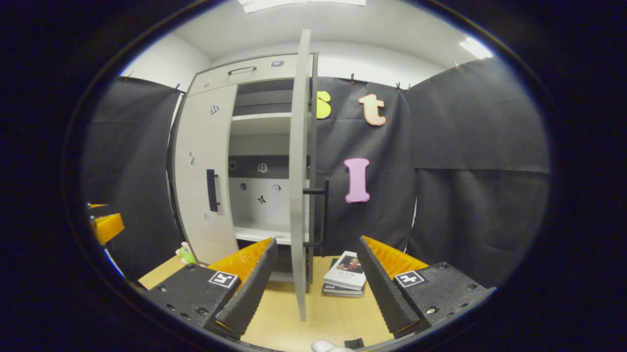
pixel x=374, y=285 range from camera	8cm
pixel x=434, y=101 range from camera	70cm
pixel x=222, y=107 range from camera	41cm
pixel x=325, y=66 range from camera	94cm
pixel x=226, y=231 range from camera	45cm
